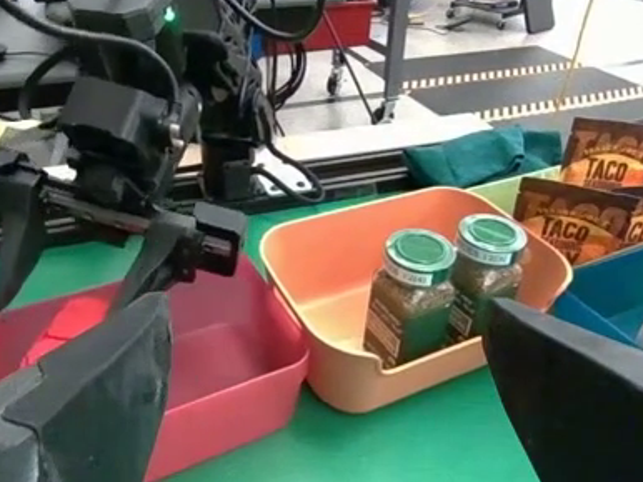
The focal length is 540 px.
**Robot, how far are your fingertips from the orange-brown sachet seen at (577, 215)?
1: 27.5 in 2: 14.4 in 3: 52.4 in**
2

**Robot, how far are your fingertips from the blue tray seen at (610, 297)?
1: 11.3 in 2: 16.4 in 3: 7.8 in 4: 23.7 in**
2

**Robot, how far are your fingertips from the green-lidded jar seen at (410, 304)?
1: 4.4 in 2: 14.5 in 3: 9.7 in 4: 6.5 in**
3

